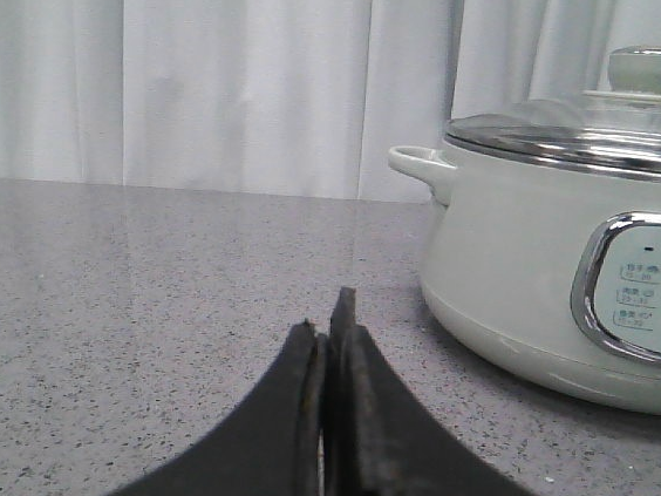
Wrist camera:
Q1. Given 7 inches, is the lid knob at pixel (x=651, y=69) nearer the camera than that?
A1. No.

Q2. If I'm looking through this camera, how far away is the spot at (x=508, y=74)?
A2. Approximately 29.6 inches.

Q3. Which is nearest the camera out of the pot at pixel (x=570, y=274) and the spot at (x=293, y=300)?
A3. The pot at pixel (x=570, y=274).

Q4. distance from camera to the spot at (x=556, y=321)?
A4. Approximately 11.8 inches.

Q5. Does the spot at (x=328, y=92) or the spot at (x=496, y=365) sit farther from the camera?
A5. The spot at (x=328, y=92).

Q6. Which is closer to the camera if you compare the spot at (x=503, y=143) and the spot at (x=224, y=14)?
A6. The spot at (x=503, y=143).

